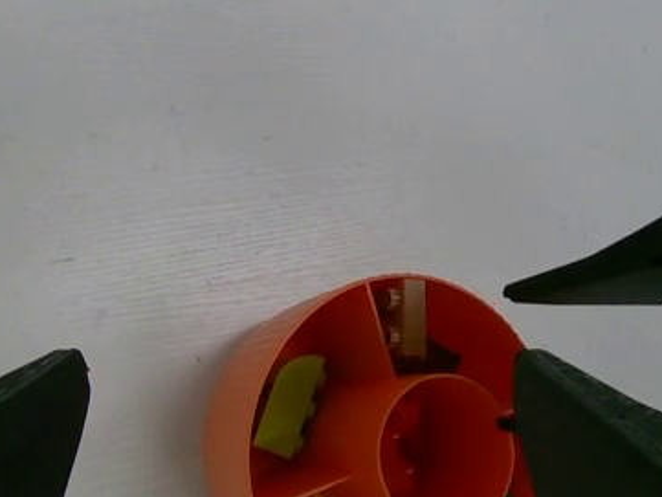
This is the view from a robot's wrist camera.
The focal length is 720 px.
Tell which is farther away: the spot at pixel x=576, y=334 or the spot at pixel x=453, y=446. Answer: The spot at pixel x=576, y=334.
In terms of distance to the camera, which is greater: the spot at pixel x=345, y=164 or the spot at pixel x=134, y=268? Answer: The spot at pixel x=345, y=164.
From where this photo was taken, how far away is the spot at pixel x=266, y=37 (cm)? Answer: Approximately 41.2 cm.
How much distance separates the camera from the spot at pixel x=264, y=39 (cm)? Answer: Approximately 41.1 cm.
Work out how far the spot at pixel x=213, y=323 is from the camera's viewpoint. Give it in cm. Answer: Approximately 36.6 cm.
